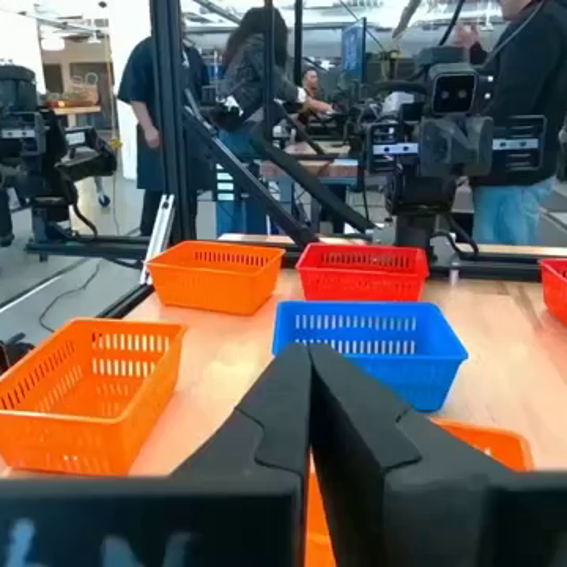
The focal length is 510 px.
[request] What is the lateral distance, with direction, from the gripper tips to the blue basket at pixel (397, 339), in millimetres?
[reply] 119 millimetres to the right
[request] How far forward must the end effector still travel before its fingertips draw even with the blue basket at pixel (397, 339), in millimetres?
[reply] 350 millimetres
